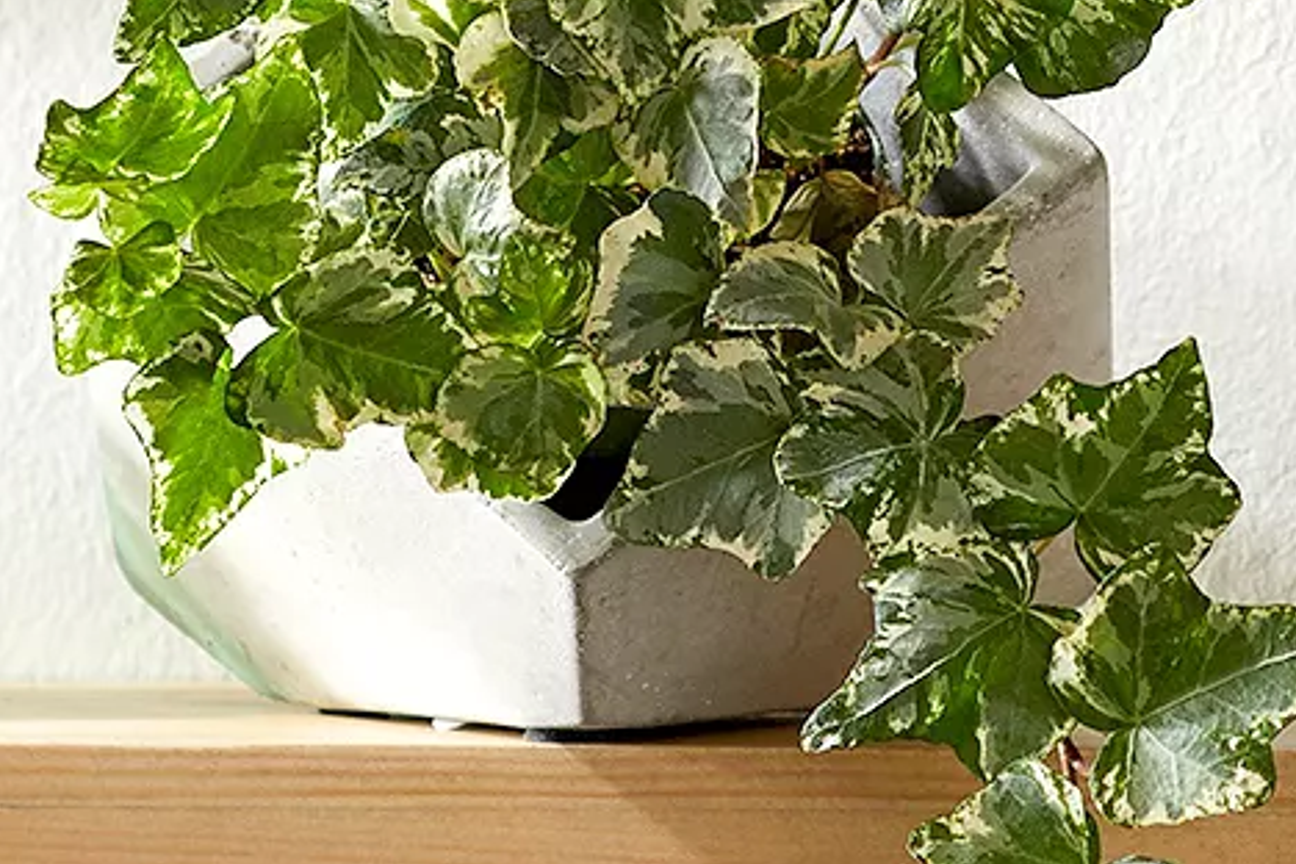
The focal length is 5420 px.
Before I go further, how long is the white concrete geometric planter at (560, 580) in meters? 0.171 metres
